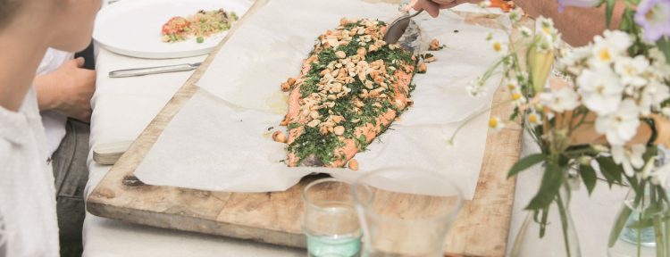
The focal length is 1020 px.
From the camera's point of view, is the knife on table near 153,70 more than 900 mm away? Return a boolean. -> true
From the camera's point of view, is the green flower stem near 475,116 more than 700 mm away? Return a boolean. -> true
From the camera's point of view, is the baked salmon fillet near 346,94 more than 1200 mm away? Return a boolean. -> true
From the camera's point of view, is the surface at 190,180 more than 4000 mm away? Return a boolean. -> false
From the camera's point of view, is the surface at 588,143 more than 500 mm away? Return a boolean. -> true
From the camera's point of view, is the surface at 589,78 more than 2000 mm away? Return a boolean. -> false
